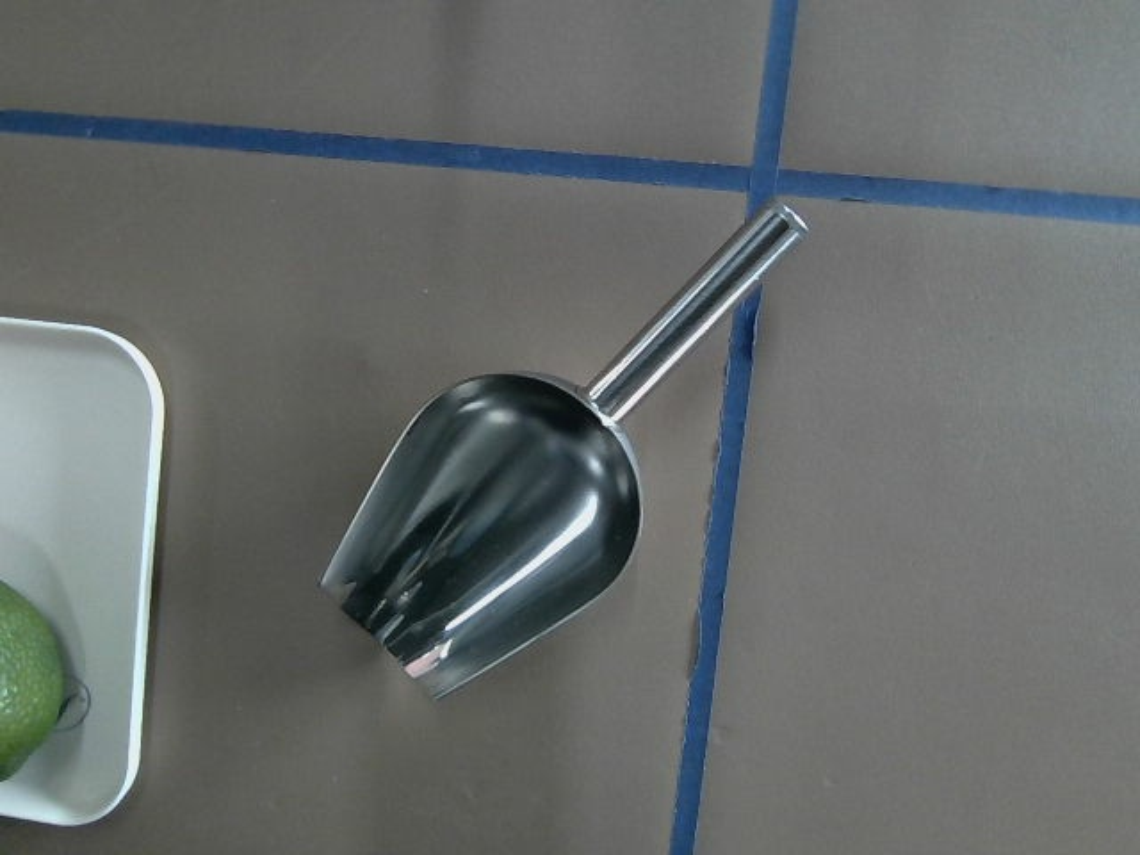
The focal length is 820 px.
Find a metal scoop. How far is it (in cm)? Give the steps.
Position in the image: (496, 521)
Edge pixels: (376, 636), (797, 216)
Size in pixels = √((797 − 376)² + (636 − 216)²) = 595 px
Real size ≈ 23.5 cm
Depth = focal length × real size / size in pixels = 820 × 23.5 / 595 = 32.4 cm
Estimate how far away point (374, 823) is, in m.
0.367
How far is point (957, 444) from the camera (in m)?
0.330
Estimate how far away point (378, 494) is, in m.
0.325
